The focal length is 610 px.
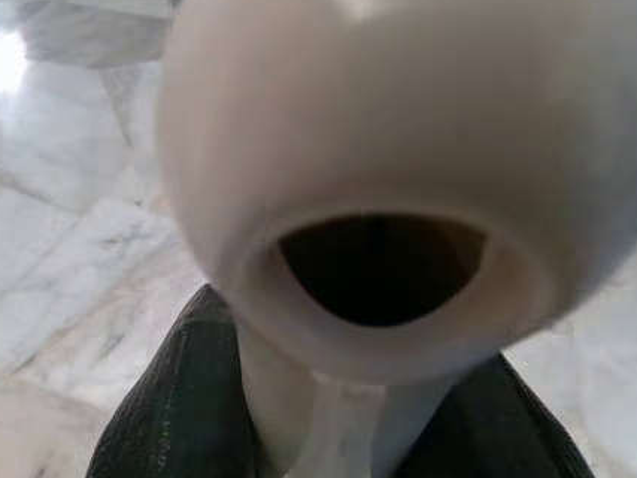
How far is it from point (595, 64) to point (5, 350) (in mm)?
981

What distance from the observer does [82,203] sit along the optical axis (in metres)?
1.097

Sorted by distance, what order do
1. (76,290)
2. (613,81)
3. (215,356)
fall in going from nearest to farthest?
(613,81)
(215,356)
(76,290)

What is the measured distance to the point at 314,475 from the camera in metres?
0.070

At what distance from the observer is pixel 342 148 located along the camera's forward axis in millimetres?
52

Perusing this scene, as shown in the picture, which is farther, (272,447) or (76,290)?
(76,290)

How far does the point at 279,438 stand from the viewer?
2.55 inches

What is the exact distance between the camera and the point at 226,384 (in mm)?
66

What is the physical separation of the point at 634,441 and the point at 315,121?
39.99 inches

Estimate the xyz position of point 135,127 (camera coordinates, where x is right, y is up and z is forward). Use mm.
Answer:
(-390, 235, 1264)

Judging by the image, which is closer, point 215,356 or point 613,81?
point 613,81

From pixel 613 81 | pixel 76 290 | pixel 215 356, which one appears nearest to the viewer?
pixel 613 81

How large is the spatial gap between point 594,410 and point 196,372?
3.258 feet

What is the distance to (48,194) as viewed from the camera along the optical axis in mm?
1101

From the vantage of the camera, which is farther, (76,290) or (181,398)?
(76,290)

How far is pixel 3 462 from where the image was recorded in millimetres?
763

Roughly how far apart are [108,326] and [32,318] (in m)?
0.121

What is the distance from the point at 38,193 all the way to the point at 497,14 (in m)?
1.188

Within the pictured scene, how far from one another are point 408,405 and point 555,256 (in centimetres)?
2.1

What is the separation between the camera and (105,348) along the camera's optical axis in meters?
0.897

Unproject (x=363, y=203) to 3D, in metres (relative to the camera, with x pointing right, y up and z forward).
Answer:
(0.004, 0.003, 0.057)

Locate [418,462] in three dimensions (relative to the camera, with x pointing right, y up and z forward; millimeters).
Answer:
(11, -26, 70)

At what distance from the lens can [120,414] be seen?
0.065 m
